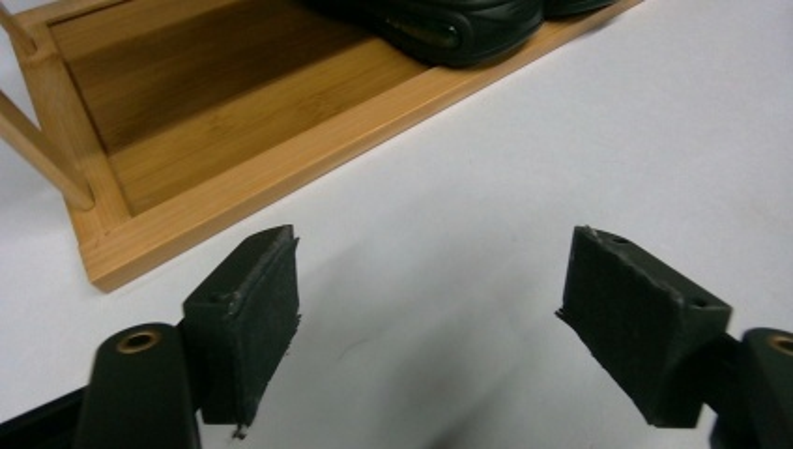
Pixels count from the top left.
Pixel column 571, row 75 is 0.0 cm above the tabletop.
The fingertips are 3.9 cm off the tabletop.
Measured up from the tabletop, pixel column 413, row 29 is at 2.3 cm.
